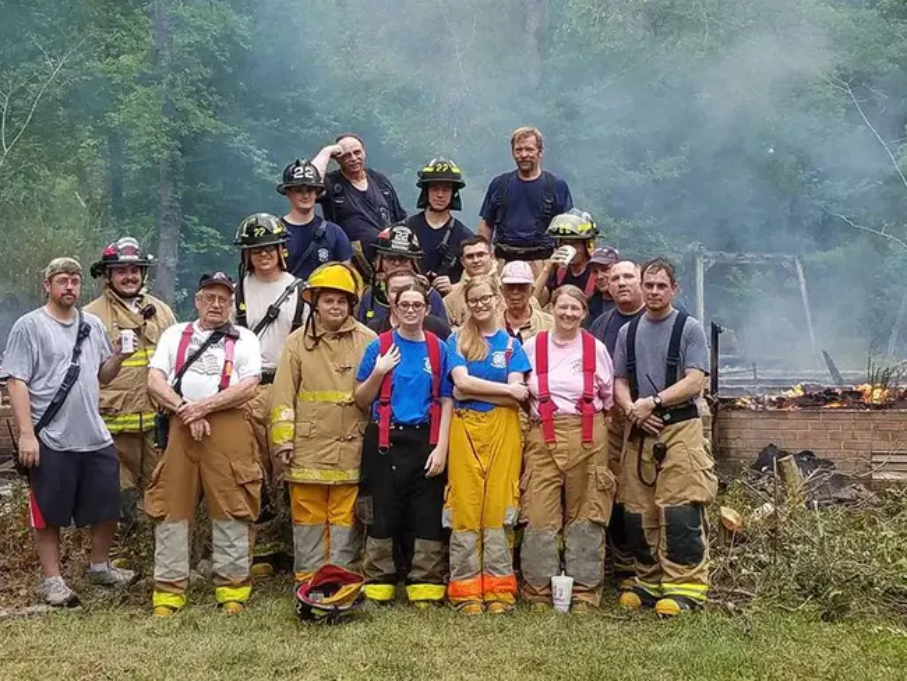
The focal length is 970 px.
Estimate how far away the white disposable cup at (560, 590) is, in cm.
560.9
